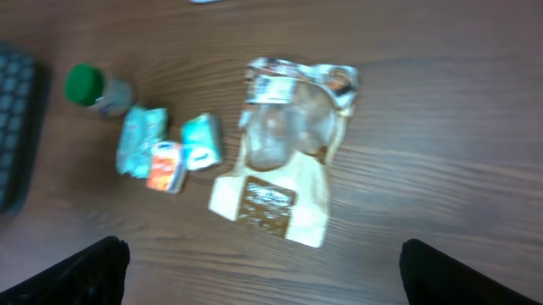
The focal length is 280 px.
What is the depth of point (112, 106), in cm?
46.6
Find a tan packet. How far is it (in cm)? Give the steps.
Location: (270, 195)
Edge pixels: (264, 231), (305, 66)
Apparent span = √((305 - 264)² + (231 - 66)²) = 170 px
Physical span ≈ 21.3 cm
Distance from the camera = focal length × physical span / apparent span = 280 × 21.3 / 170 = 35.1 cm
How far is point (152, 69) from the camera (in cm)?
49.5
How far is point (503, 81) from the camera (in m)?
0.291
